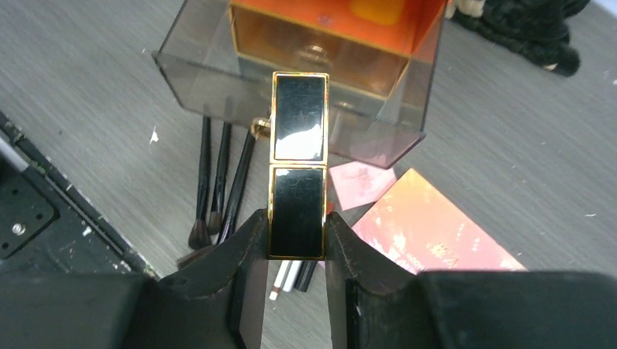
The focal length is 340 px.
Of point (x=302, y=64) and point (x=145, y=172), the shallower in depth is point (x=302, y=64).
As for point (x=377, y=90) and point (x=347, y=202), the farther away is point (x=347, y=202).
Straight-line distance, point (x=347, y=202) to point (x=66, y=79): 36.7 centimetres.
